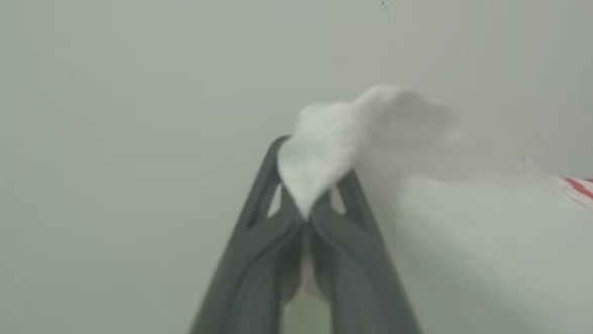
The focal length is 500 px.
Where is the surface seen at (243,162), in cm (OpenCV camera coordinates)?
(-5.1, -0.5, 48.5)

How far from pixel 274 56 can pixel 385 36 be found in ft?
0.348

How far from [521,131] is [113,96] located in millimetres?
395

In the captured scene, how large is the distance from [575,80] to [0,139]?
55.6 cm

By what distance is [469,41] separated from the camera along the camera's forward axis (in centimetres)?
45.4

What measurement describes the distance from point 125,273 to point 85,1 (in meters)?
0.263

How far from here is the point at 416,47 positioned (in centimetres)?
45.7

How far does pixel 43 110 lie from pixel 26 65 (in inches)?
1.72

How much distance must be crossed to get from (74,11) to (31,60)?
6.2 centimetres

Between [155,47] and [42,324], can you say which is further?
[42,324]

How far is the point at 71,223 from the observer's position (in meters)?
0.499

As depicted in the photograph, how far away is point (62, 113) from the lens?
0.475 m

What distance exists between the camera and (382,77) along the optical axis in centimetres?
46.4

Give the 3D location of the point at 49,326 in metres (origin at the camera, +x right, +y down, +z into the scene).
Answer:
(-0.247, 0.158, 0.524)

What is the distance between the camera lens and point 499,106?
18.47 inches

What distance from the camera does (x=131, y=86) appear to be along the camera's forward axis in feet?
1.538

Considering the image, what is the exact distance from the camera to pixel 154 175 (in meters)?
0.488

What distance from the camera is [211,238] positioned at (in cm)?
50.2

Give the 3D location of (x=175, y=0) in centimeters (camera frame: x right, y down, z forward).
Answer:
(-11.1, -15.3, 44.7)
